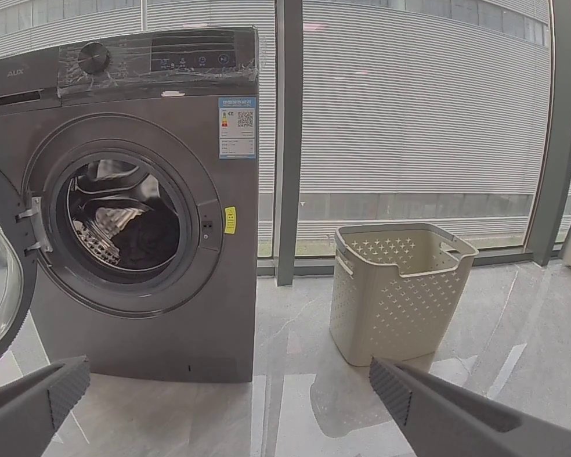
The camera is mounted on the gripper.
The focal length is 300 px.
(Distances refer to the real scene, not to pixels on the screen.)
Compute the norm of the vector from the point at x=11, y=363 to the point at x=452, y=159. 1.821 metres
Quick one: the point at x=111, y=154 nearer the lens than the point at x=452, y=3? yes
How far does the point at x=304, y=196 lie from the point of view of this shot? 1.212 metres
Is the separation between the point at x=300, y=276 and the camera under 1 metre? no
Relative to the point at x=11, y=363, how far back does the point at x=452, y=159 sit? 0.636 metres
